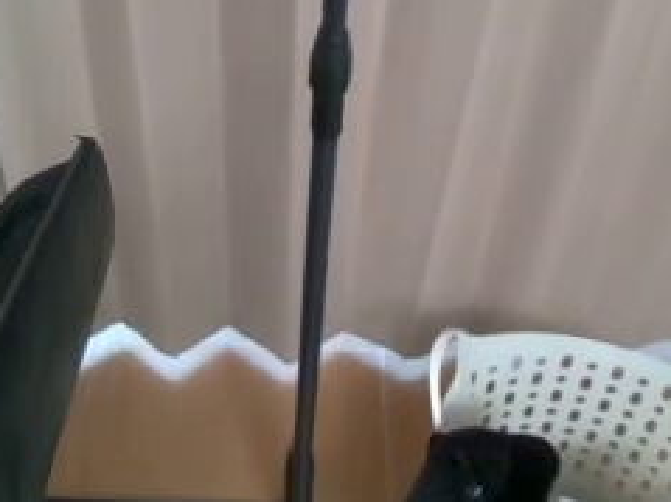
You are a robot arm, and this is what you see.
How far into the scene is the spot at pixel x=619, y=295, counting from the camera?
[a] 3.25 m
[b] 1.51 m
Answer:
b
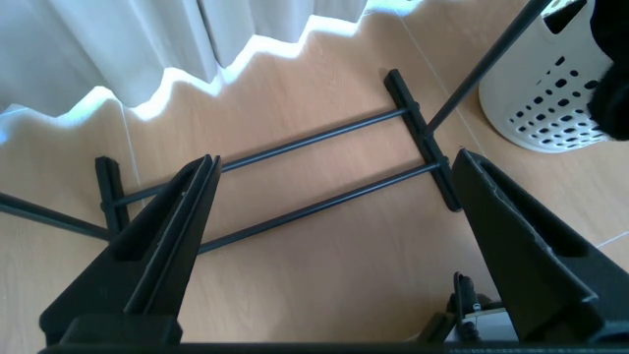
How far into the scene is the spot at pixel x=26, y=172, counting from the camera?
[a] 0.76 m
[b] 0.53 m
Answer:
a
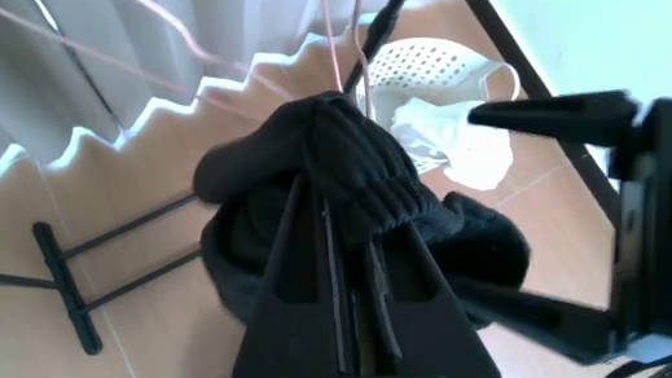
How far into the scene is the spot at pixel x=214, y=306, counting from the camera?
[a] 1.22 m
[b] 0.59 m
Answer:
a
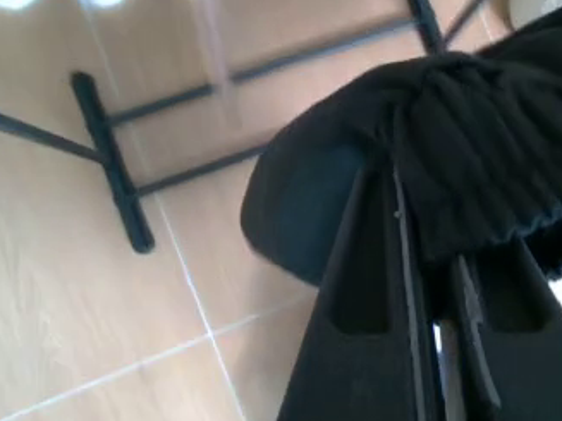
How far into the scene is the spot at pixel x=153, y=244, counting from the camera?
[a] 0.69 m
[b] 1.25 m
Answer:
b
